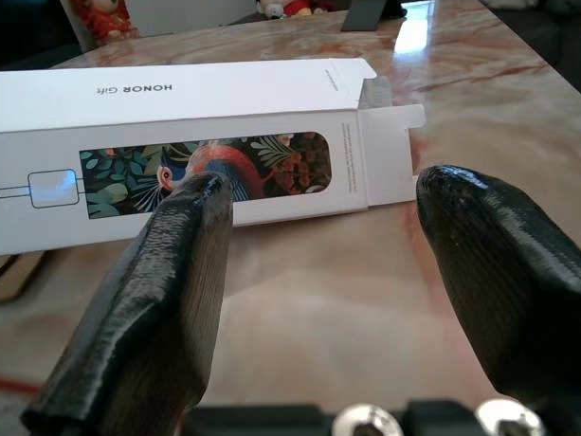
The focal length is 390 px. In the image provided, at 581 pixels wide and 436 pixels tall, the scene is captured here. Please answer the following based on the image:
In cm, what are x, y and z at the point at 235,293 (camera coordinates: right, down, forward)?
(-2.5, 3.4, 17.0)

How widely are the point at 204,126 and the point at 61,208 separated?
0.07m

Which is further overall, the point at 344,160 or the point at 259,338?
the point at 344,160

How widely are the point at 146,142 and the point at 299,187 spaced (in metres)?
0.08

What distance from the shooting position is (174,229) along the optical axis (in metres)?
0.07

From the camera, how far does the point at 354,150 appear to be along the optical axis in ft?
0.66

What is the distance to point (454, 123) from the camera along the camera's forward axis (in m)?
0.27

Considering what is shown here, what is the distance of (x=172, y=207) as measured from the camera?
7.2 cm

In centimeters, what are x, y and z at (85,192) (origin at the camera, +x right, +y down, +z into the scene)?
(-9.3, -1.1, 17.2)

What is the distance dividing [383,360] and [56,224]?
149 mm

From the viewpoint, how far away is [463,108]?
289mm

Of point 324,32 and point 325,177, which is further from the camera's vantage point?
point 324,32

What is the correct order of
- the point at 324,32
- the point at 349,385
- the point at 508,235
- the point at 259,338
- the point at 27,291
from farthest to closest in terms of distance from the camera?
the point at 324,32, the point at 27,291, the point at 259,338, the point at 349,385, the point at 508,235

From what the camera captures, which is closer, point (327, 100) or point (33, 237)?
point (33, 237)

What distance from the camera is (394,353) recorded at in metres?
0.13

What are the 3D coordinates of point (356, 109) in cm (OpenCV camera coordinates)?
(3.5, -5.6, 19.9)

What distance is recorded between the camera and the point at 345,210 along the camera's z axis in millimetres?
203

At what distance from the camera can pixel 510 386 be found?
0.221ft

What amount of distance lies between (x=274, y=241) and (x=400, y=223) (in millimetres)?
65

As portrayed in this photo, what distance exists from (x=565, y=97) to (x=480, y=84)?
2.48 inches

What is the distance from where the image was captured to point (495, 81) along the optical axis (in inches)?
12.83

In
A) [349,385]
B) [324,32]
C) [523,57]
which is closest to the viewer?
[349,385]

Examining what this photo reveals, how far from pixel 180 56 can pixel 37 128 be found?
1.739 feet
